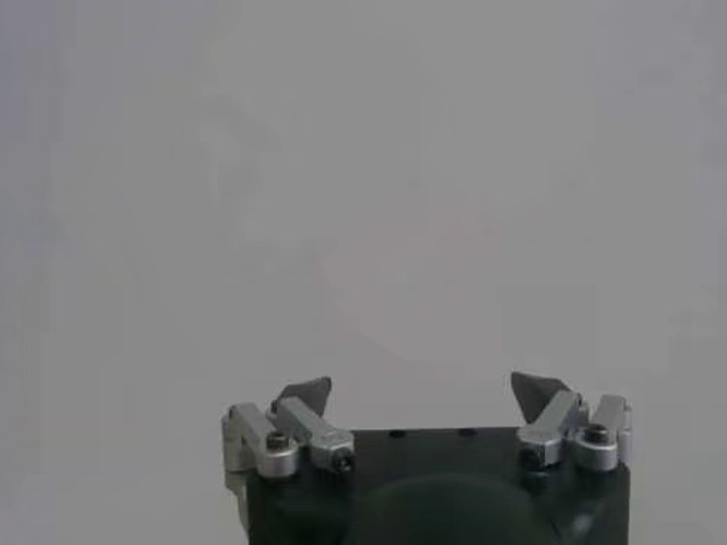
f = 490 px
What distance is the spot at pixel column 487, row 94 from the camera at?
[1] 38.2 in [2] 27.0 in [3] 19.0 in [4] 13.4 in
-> [3] 19.0 in
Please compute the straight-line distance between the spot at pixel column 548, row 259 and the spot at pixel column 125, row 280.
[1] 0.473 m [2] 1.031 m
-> [1] 0.473 m
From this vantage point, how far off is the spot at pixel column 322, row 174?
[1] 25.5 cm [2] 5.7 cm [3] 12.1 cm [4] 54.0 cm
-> [4] 54.0 cm
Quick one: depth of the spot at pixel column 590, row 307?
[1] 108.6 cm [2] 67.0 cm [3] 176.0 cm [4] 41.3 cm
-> [4] 41.3 cm
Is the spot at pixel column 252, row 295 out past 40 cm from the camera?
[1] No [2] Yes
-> [2] Yes
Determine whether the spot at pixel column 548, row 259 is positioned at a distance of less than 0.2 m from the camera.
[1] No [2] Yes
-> [1] No
